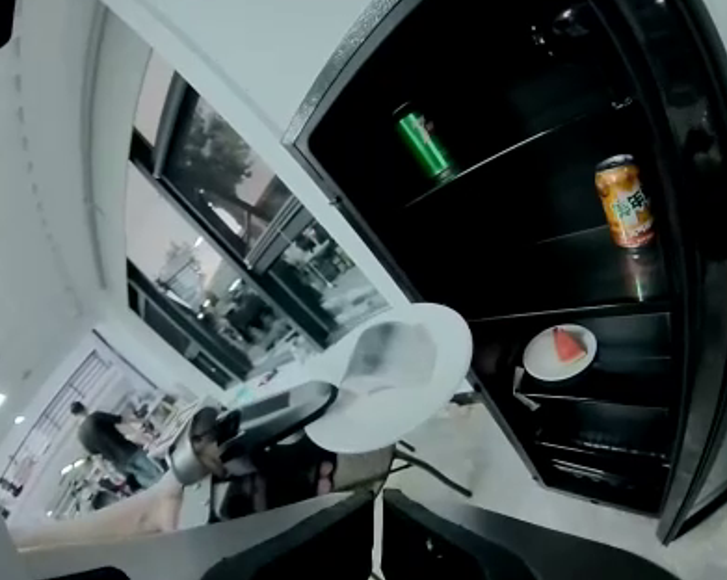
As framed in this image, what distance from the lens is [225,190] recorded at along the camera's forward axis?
4.624 ft

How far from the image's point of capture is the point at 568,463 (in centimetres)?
56.9

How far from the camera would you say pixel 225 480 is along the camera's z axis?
0.168 metres

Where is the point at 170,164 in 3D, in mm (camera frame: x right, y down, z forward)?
(-1063, -743, 1416)

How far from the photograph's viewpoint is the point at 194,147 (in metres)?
1.301

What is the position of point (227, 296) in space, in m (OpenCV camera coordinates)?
(-1.062, 0.021, 2.126)

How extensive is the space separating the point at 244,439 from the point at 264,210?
4.470 feet

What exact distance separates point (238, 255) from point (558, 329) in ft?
5.258

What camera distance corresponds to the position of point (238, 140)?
119.6cm

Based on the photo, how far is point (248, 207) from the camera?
1.419 metres

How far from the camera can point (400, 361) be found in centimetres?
20.0

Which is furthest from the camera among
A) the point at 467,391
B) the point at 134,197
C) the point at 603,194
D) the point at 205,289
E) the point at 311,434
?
the point at 205,289

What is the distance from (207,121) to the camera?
1182 millimetres

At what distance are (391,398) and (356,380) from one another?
0.035 m

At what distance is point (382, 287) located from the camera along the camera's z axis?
0.920 meters

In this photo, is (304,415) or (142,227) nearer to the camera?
(304,415)

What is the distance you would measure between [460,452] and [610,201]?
38.60 inches

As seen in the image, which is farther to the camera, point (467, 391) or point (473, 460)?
point (467, 391)

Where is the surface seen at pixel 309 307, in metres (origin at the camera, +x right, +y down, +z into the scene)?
(-0.341, 0.106, 1.777)

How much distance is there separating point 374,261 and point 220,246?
43.54 inches

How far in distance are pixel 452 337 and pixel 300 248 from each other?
4.499 ft

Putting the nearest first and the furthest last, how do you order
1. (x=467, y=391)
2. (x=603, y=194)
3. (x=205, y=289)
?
(x=603, y=194) < (x=467, y=391) < (x=205, y=289)

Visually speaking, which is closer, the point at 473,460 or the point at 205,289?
the point at 473,460
